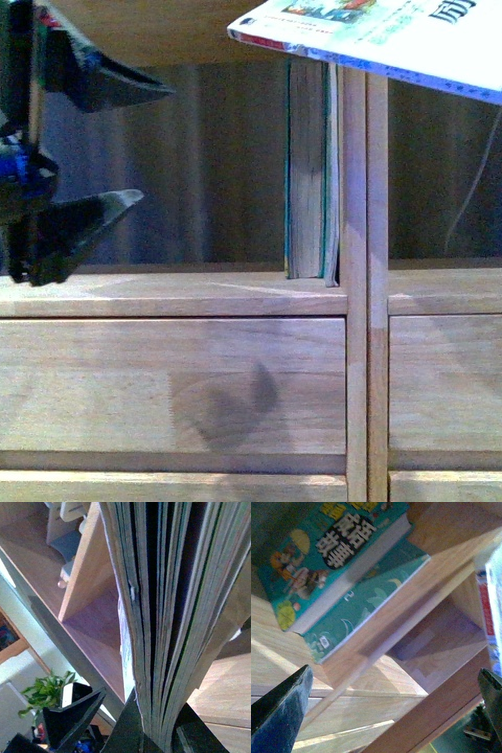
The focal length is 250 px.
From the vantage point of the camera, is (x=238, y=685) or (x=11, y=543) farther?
(x=11, y=543)

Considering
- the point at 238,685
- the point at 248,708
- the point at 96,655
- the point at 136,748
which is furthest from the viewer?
the point at 96,655

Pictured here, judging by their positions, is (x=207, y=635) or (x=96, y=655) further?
(x=96, y=655)

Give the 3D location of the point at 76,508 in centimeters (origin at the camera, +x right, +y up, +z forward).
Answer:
(-9.2, 22.4, 48.1)

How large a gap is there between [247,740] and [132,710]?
34.9cm

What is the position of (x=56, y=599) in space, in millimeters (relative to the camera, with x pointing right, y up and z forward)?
(-198, 81, 728)

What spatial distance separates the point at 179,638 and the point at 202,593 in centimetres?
1.3

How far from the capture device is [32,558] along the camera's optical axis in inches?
29.80

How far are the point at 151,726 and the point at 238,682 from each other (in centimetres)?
39.0

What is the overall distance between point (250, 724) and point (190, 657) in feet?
1.034

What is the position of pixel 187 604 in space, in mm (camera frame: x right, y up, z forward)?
(16, 6, 65)

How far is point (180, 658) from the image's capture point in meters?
0.070

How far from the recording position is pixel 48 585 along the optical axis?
73.9cm

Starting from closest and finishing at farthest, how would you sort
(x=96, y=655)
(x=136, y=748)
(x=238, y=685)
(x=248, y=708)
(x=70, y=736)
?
1. (x=136, y=748)
2. (x=70, y=736)
3. (x=248, y=708)
4. (x=238, y=685)
5. (x=96, y=655)

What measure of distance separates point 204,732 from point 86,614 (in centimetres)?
69.1

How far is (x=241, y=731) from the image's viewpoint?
347mm

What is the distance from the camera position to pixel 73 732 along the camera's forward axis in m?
0.273

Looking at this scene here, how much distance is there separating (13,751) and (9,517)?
677mm

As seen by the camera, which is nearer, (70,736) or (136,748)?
(136,748)

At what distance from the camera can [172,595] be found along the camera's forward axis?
65 millimetres

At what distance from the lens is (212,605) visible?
6.5 cm

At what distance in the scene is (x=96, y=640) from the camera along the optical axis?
0.740 metres

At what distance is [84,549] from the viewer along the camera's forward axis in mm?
380
